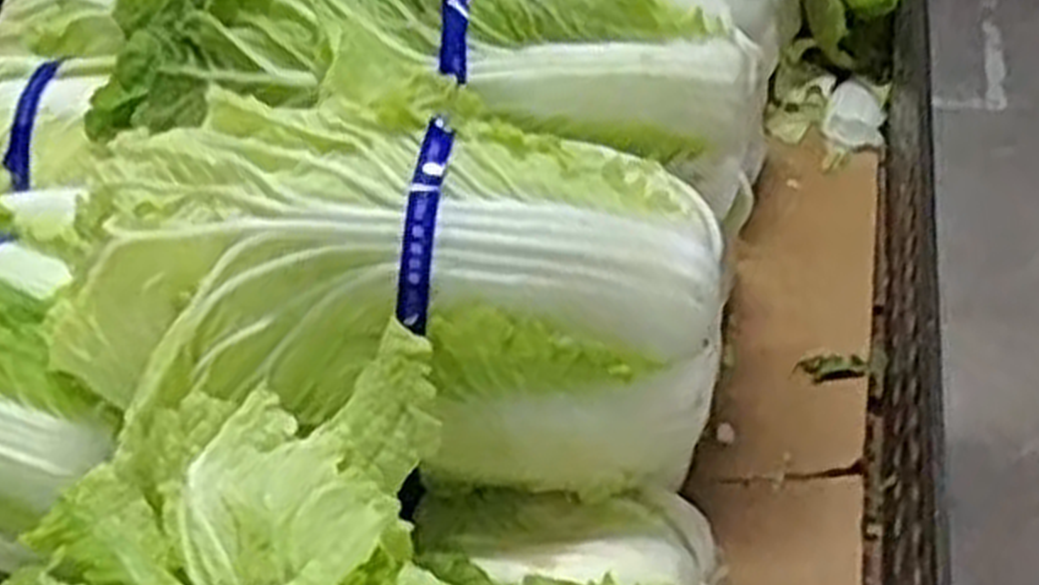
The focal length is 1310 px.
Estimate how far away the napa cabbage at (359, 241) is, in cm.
56.9
